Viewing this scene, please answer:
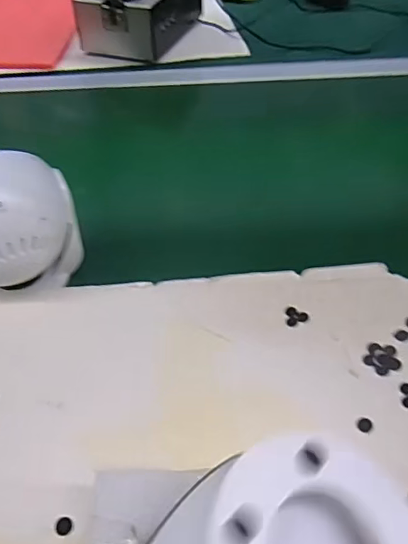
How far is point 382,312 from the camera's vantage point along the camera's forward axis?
16.25 inches

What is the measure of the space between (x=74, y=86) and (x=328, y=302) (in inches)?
20.70

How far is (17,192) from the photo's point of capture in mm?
351

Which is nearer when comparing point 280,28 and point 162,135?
point 280,28

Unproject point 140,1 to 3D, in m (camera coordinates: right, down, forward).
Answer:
(-0.087, -0.369, 0.691)

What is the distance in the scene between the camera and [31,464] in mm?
332

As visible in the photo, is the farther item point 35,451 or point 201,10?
point 201,10

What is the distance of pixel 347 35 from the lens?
2.744ft

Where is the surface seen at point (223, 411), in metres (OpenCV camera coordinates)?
(0.013, 0.095, 0.358)

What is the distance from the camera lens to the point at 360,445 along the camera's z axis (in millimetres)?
342

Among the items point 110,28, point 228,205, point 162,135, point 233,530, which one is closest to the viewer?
point 233,530

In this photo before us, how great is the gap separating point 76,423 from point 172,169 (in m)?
0.912

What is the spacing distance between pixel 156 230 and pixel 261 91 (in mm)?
405

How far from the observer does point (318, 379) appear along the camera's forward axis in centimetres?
37.5

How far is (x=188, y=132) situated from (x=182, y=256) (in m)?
0.298

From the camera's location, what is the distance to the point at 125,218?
1.211 m

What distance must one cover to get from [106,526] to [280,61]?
0.684m

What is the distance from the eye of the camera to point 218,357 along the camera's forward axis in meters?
0.381

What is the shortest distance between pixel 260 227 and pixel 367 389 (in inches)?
38.23

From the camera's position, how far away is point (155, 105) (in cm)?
112.5

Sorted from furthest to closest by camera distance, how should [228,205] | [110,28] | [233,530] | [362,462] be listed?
[228,205], [110,28], [362,462], [233,530]

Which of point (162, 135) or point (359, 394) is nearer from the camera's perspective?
point (359, 394)

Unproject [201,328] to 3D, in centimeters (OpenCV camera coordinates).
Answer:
(-0.2, 4.3, 39.4)
